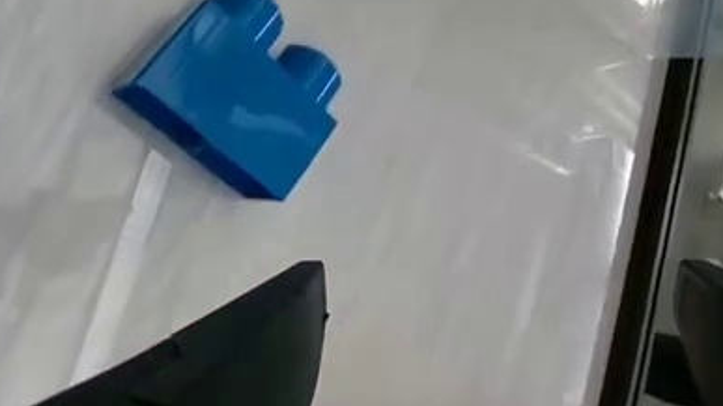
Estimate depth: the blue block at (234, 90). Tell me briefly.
Maybe 212mm.
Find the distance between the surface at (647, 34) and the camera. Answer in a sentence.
The surface at (647, 34) sits about 394mm away.
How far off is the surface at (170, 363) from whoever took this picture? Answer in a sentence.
Its depth is about 71mm.
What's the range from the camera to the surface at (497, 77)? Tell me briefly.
About 327mm.
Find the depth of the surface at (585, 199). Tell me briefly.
377mm.
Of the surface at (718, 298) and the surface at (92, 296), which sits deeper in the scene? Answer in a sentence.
My answer is the surface at (92, 296).
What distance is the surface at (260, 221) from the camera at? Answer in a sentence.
The camera is 253mm from the surface at (260, 221).
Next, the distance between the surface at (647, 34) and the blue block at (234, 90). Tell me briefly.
Straight line: 310mm.
